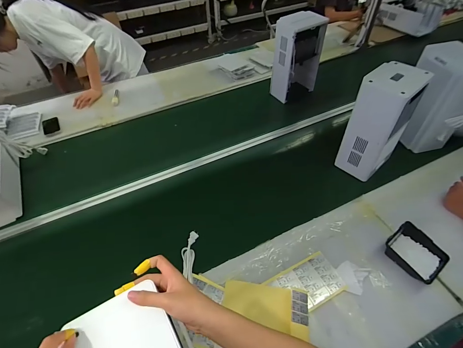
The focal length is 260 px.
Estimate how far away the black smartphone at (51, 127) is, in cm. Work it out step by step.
Edges: (42, 128), (59, 123)
Actual size across the line of sight ~ 8.1 cm
Size in pixels = sqrt((59 - 42)**2 + (128 - 123)**2) = 18 px
Distance = focal length * actual size / size in pixels = 260 * 8.1 / 18 = 117.0 cm
